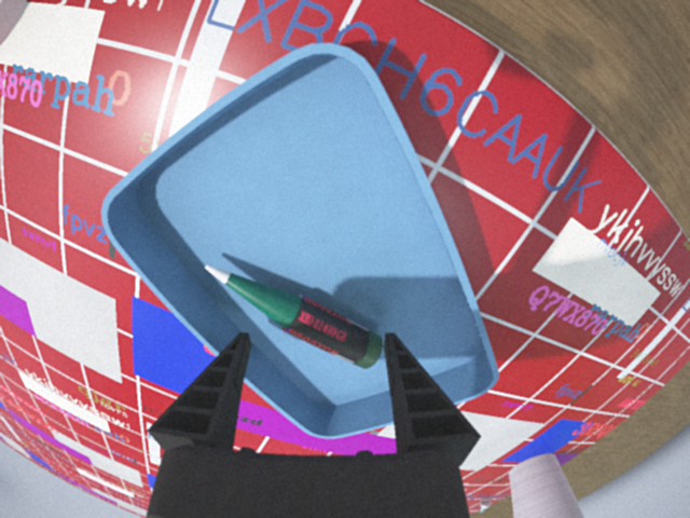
does the bolt located at (484, 504) sit closer to the lens than the marker located at (308, 321) does
Return a boolean. Answer: False
Depth estimate for the point at (580, 241), please. [centimeters] Leave out the unit. Answer: 14.2
Is the point at (487, 2) in excess of 100 centimeters from the lens? Return a boolean. Answer: False
Give the depth of the point at (77, 87) relative to the camera. [centimeters] Leave out the unit. Answer: 10.3
How far is it from the marker located at (308, 321) over to the cup located at (542, 490) (centimeters)? Leave out the unit. Answer: 31.3
